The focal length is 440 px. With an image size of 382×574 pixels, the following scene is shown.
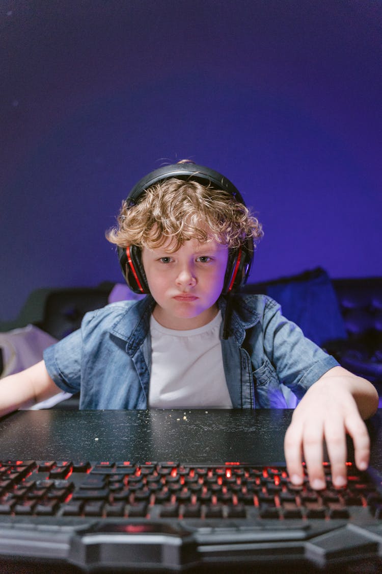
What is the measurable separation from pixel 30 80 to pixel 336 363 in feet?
7.12

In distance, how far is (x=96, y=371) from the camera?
1074 millimetres

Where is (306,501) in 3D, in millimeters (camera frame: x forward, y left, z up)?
(449, -117, -217)

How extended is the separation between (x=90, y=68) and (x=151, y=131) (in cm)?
44

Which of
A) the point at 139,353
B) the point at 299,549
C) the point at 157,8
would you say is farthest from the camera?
the point at 157,8

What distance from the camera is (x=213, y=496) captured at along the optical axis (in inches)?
18.0

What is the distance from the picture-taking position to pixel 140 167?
2443 millimetres

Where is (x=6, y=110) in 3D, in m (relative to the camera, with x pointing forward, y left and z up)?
(2.35, 0.97, 0.93)

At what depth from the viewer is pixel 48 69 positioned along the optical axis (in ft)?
7.54

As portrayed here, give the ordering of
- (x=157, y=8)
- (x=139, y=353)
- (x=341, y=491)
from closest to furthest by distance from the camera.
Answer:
(x=341, y=491), (x=139, y=353), (x=157, y=8)

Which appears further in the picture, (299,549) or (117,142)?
(117,142)

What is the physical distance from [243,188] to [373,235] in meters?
0.77

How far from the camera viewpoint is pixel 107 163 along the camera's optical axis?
245cm

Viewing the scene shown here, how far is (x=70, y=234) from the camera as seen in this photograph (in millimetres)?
2461

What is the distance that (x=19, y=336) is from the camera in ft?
7.17

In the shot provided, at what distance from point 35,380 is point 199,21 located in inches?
79.2

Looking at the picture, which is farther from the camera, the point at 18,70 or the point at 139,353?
the point at 18,70

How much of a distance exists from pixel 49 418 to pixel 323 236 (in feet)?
6.38

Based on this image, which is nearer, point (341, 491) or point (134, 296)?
point (341, 491)

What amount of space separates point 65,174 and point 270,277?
1267 millimetres

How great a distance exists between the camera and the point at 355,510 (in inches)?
17.2

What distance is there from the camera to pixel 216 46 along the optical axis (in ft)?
7.49

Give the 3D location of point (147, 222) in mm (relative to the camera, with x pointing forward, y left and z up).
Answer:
(937, 91, 136)
